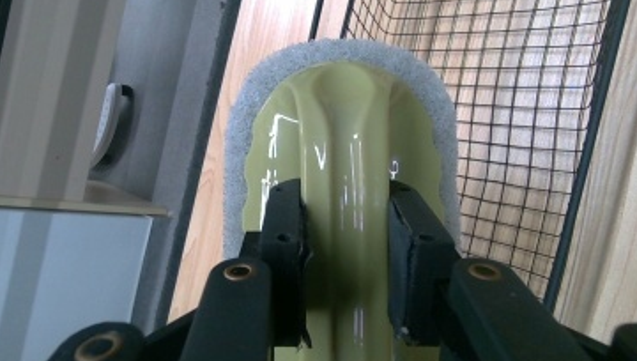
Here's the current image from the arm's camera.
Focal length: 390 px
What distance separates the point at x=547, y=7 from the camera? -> Around 25.9 cm.
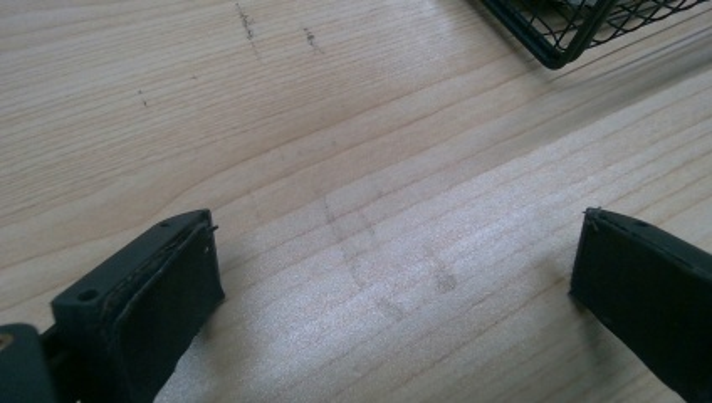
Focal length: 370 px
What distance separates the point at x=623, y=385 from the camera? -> Around 8.7 cm.
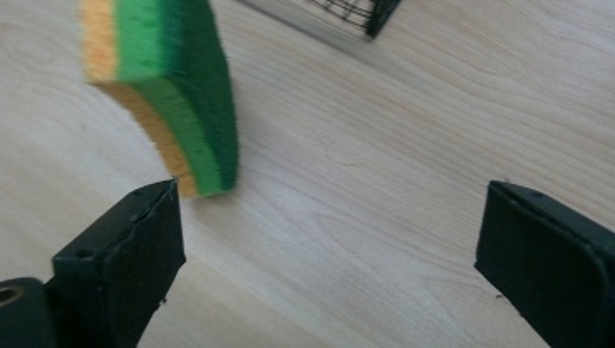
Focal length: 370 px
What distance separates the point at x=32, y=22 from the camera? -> Around 20.8 cm.
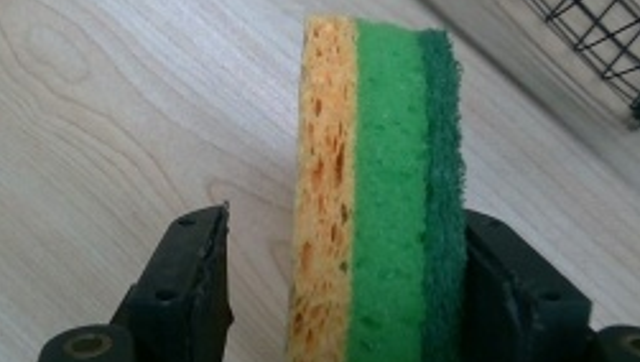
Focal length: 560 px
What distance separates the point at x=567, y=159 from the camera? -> Around 18.8 cm.
